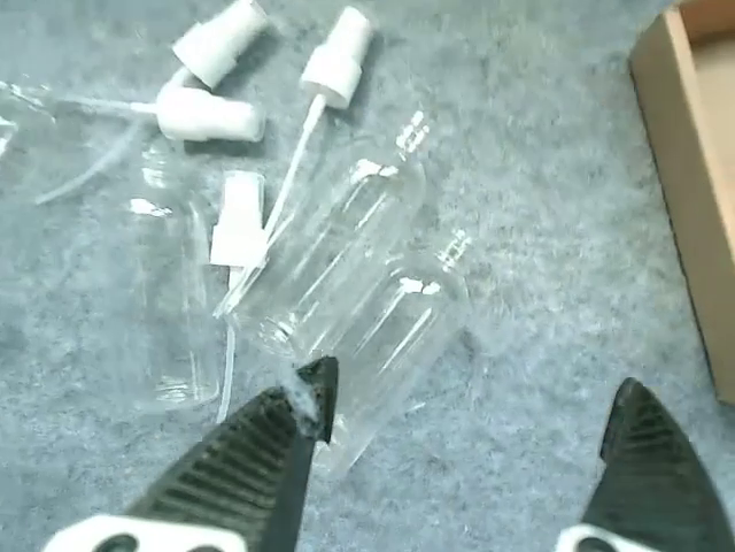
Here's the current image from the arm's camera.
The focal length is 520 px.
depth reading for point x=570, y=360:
219 mm
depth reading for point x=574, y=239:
220 mm
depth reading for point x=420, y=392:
227 mm
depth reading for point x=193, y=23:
246 mm
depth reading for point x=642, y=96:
214 mm
